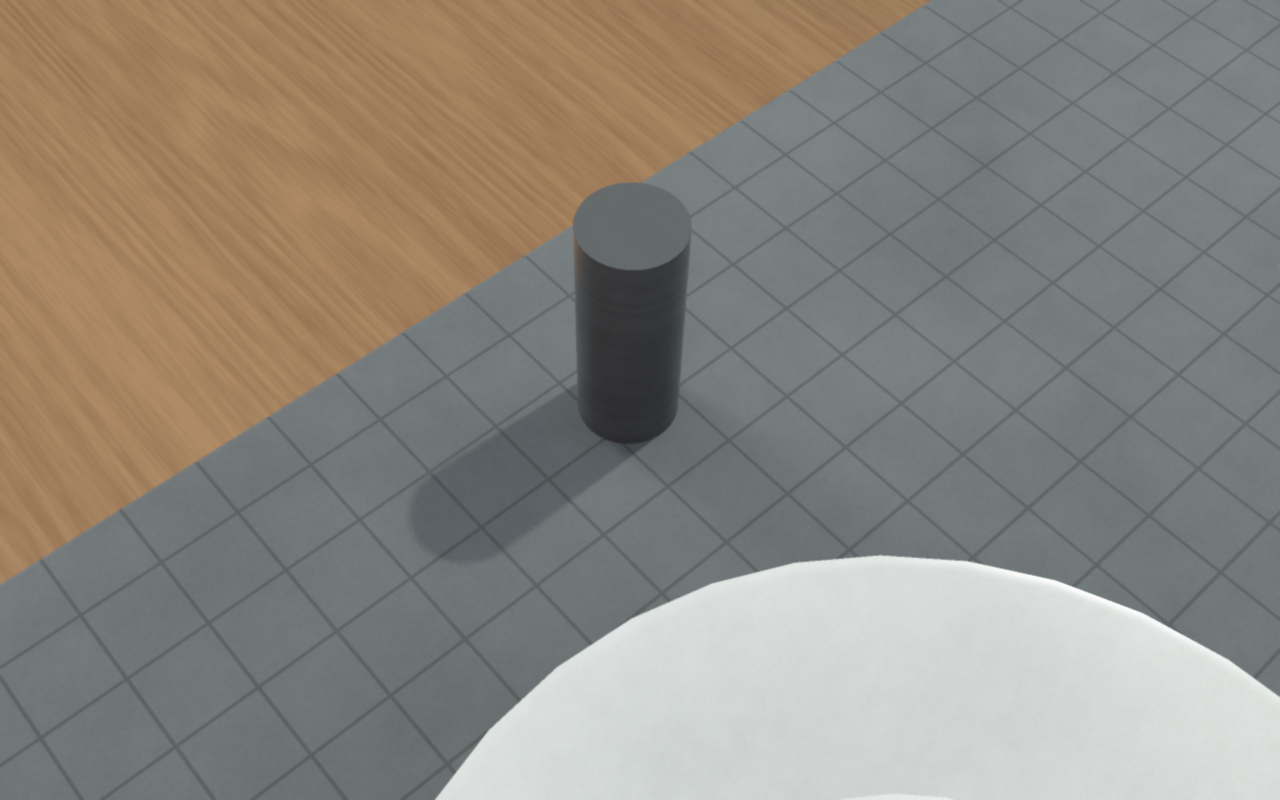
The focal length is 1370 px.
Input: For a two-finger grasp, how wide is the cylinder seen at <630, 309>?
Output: Around 0.023 m
